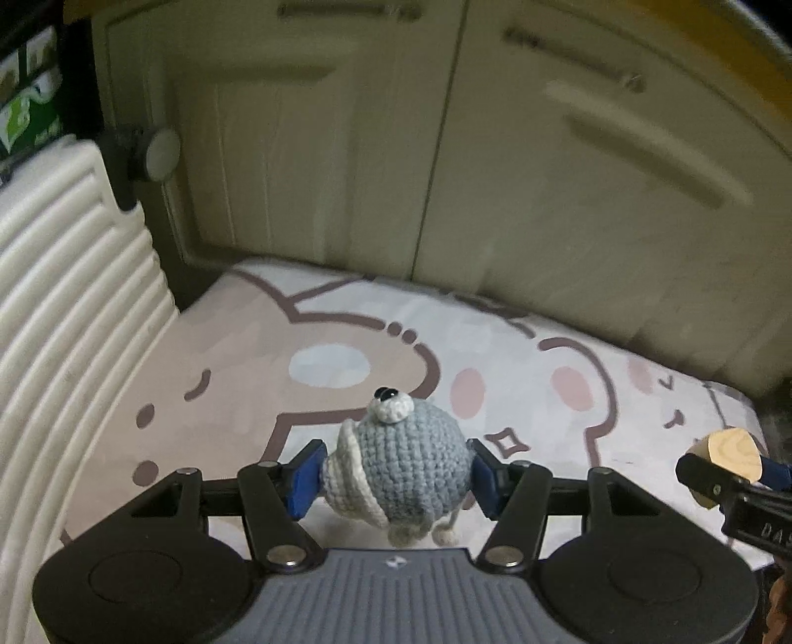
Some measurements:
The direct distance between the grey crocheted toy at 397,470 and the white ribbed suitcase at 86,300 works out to 250 millimeters.
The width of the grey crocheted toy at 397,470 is 48 millimeters.
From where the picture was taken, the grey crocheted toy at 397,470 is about 116 millimeters away.
